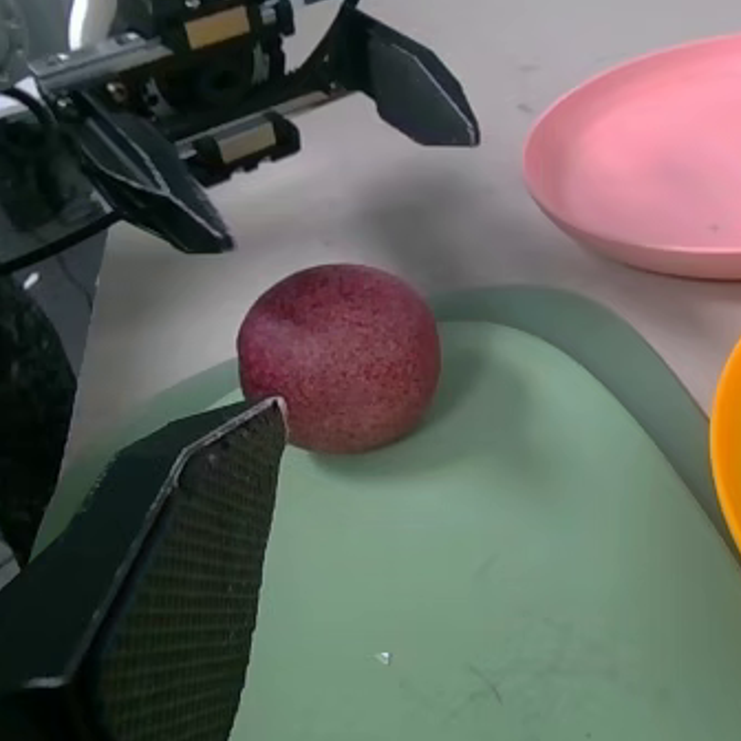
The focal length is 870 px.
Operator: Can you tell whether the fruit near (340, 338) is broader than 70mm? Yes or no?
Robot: no
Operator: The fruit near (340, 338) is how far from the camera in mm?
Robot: It's about 253mm away.
